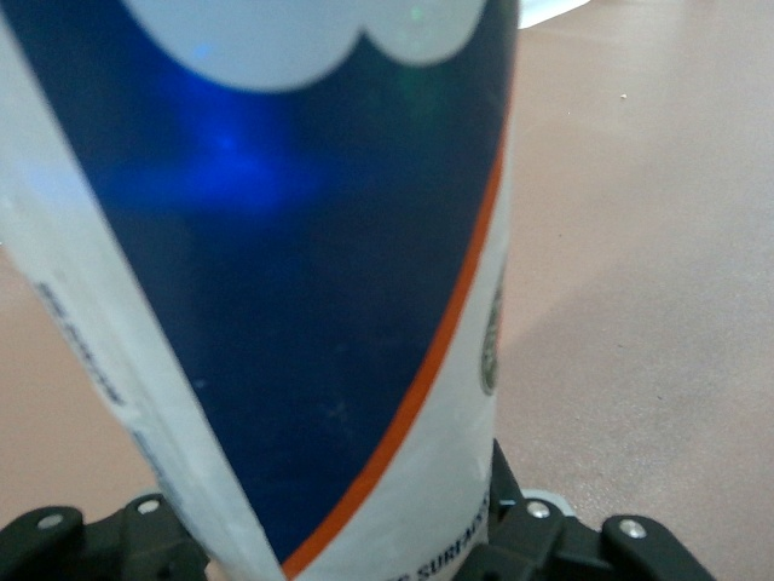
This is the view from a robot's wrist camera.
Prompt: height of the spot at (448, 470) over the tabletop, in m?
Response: Roughly 0.094 m.

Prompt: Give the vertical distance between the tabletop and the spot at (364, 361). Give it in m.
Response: Roughly 0.123 m.

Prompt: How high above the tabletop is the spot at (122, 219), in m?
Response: Roughly 0.149 m.

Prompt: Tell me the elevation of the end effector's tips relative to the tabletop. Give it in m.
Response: Roughly 0.021 m.

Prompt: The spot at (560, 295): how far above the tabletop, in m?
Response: Roughly 0.000 m.

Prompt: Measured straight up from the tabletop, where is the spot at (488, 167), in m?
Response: Roughly 0.143 m.

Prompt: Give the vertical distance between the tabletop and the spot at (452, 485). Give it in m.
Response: Roughly 0.090 m.

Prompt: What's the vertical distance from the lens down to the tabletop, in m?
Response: Roughly 0.174 m.

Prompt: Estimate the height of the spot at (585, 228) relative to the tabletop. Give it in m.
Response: Roughly 0.000 m.

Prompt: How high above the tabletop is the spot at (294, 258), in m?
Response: Roughly 0.141 m.

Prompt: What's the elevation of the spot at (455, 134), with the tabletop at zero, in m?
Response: Roughly 0.149 m.

